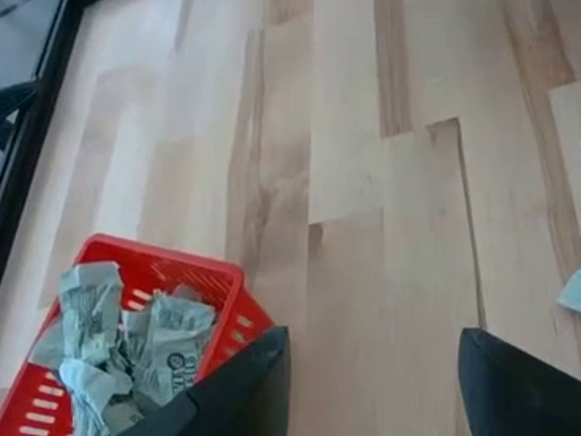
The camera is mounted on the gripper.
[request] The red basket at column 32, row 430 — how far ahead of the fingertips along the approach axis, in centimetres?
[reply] roughly 11.4 centimetres
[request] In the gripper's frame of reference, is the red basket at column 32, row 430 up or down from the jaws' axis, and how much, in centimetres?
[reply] down by 11.2 centimetres
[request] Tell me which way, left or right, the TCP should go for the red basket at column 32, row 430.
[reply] left
